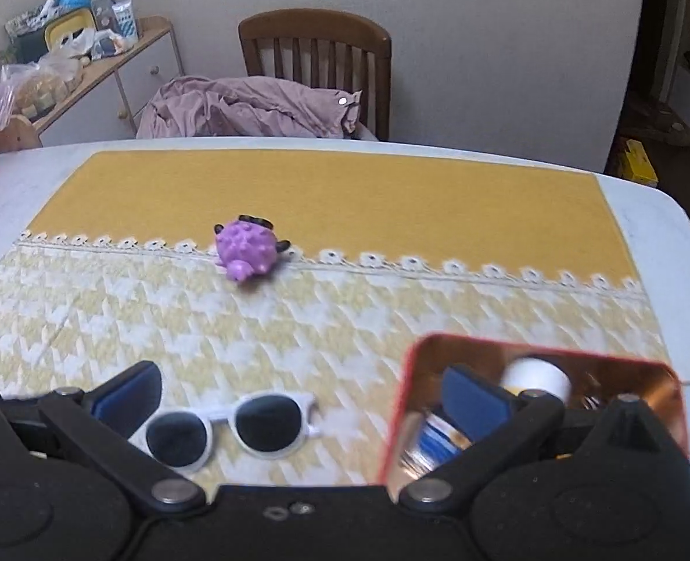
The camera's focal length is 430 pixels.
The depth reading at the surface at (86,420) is 7cm.
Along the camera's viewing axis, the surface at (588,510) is 5cm out.
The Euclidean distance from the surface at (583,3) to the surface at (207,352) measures 116cm.
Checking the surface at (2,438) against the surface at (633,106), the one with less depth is the surface at (2,438).
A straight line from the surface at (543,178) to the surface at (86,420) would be 48cm long.
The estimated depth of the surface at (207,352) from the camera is 32cm.
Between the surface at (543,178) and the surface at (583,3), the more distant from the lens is the surface at (583,3).
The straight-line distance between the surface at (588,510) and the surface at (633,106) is 294cm.
